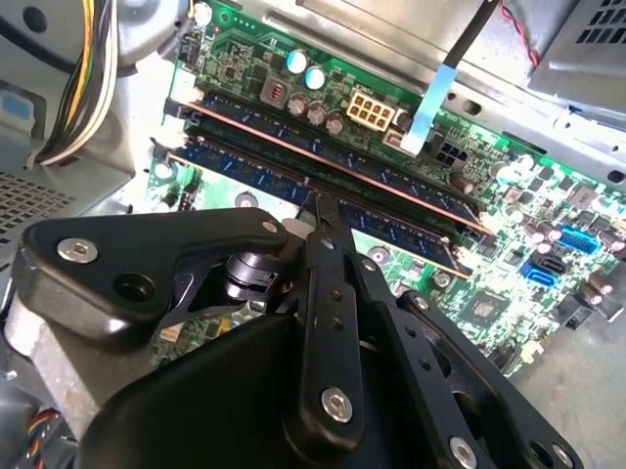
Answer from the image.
In camera coordinates, pixel [495, 128] has a depth of 18.3 centimeters.
Of pixel [140, 147] and pixel [311, 46], the lower depth value goes to pixel [311, 46].
Of pixel [572, 400] and pixel [420, 427], the lower depth value goes to pixel [420, 427].
The range from the camera to pixel [247, 182] is 16.0 centimeters.
Pixel [53, 199] has a depth from the camera of 15.8 centimeters.
The estimated distance from pixel [420, 427] to pixel [311, 46] is 14.9 centimeters.
